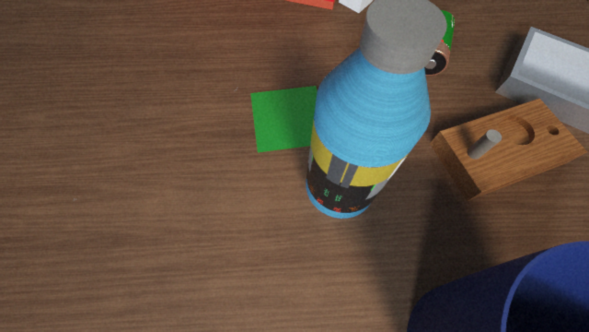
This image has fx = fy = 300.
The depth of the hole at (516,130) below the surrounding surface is 0.3 inches.
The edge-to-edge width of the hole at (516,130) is 1.2 inches.
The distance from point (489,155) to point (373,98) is 7.0 inches.
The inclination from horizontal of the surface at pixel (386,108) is 63 degrees.
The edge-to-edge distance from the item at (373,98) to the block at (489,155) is 2.6 inches.
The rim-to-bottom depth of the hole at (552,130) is 0.3 inches.
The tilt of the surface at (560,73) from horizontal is 0 degrees.
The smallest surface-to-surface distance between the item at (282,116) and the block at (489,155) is 3.7 inches.
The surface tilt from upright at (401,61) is 0 degrees.
